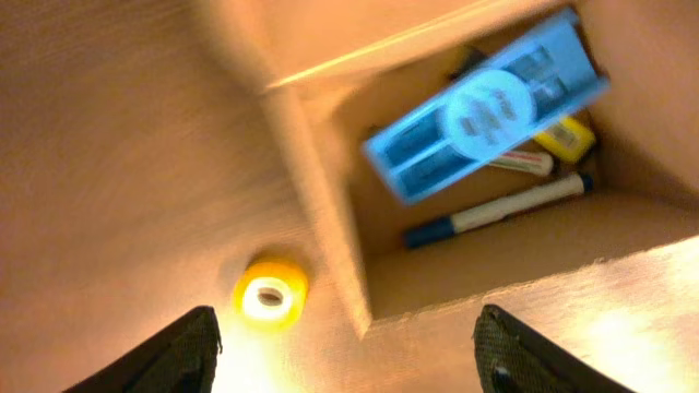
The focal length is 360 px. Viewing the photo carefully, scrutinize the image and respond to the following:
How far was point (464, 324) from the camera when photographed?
11.57 inches

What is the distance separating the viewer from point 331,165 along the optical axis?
26.3 cm

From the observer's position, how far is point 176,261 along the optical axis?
29.5 cm

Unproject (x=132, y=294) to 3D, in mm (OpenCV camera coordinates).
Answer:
(-190, 84, 305)

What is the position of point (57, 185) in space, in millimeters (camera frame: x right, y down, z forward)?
(-239, -10, 286)

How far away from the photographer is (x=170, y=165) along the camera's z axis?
276 mm

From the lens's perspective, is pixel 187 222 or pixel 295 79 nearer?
pixel 295 79

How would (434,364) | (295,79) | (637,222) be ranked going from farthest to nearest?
(434,364)
(637,222)
(295,79)

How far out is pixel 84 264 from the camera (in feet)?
0.988

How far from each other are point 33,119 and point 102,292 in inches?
5.92

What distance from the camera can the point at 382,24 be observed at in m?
0.154

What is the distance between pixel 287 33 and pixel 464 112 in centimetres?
11.4

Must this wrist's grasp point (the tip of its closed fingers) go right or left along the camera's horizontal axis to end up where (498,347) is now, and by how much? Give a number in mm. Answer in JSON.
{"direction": "right", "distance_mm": 35}

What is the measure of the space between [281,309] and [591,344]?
0.258m

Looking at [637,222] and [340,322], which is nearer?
[637,222]

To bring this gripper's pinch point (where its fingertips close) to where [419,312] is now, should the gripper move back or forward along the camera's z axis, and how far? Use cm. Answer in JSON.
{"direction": "forward", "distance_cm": 8.7}

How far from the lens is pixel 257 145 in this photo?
0.880 ft

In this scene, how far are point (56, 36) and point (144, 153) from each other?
4.02 inches

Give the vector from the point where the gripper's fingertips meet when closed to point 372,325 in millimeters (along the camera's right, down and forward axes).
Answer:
(12, 34, 90)

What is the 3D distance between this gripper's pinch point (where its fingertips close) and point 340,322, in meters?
0.217

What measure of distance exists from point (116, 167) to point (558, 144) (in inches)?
13.06

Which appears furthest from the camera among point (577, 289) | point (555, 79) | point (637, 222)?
point (577, 289)

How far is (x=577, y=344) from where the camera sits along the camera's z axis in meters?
0.292

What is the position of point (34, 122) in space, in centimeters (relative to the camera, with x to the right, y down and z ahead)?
(-24.8, -5.8, 27.4)

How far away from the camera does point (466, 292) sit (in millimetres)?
185

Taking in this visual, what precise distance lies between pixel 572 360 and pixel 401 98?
0.213 metres

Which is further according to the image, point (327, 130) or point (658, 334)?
point (658, 334)
